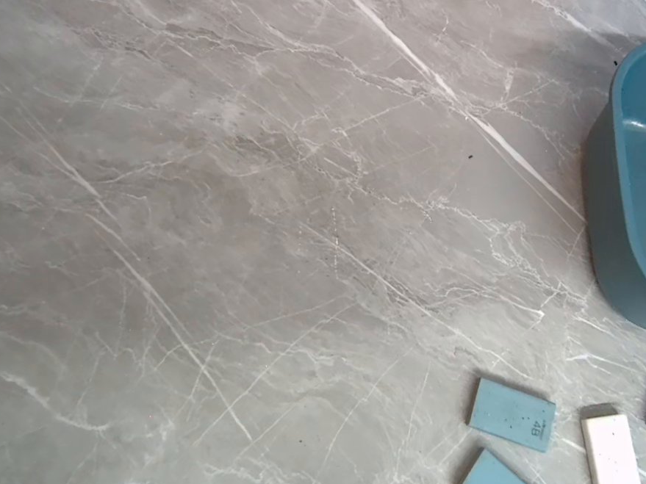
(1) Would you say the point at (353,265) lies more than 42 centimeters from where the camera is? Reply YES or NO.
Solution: NO
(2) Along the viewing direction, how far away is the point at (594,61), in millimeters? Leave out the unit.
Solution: 323
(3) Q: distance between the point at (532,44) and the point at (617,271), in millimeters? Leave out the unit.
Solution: 178
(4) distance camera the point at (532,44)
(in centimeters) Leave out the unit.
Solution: 33
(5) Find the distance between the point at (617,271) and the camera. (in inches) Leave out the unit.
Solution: 9
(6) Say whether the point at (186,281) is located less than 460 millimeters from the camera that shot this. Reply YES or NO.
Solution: YES
